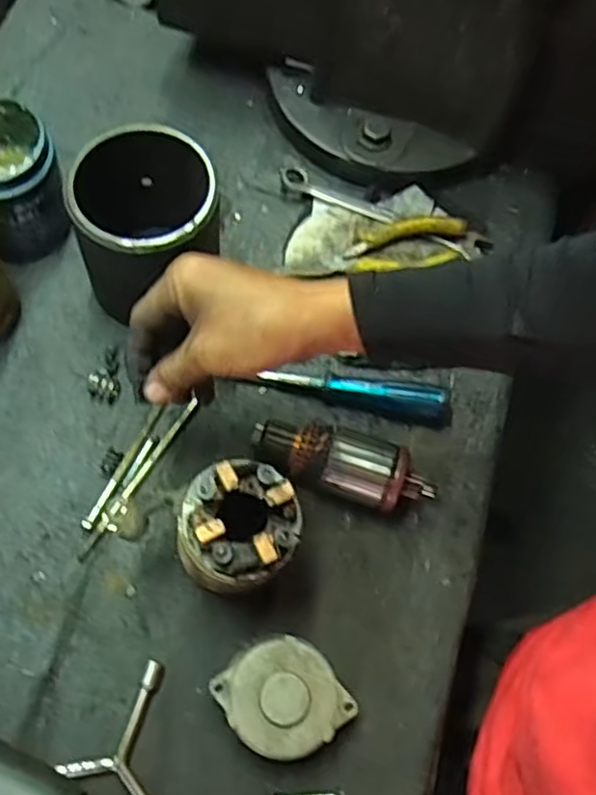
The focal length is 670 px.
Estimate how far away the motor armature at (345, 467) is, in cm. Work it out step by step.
Opposite edges: (252, 433), (436, 494)
True size across the line of sight ≈ 15.2 cm
Size in the image = sqrt((436 - 252)^2 + (494 - 433)^2) = 194 px
Distance = focal length * true size / size in the image = 670 * 15.2 / 194 = 52.5 cm
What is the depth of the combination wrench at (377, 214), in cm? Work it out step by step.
Opposite edges: (279, 170), (488, 246)
True size across the line of sight ≈ 20.4 cm
Size in the image = sqrt((488 - 279)^2 + (246 - 170)^2) = 222 px
Distance = focal length * true size / size in the image = 670 * 20.4 / 222 = 61.6 cm
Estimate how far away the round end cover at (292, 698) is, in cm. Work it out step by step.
Opposite edges: (242, 650), (314, 753)
True size across the line of sight ≈ 9.0 cm
Size in the image = sqrt((314 - 242)^2 + (753 - 650)^2) = 126 px
Distance = focal length * true size / size in the image = 670 * 9.0 / 126 = 47.9 cm
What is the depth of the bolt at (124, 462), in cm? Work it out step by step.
Opposite edges: (160, 406), (85, 531)
True size across the line of sight ≈ 11.6 cm
Size in the image = sqrt((160 - 85)^2 + (531 - 406)^2) = 146 px
Distance = focal length * true size / size in the image = 670 * 11.6 / 146 = 53.2 cm
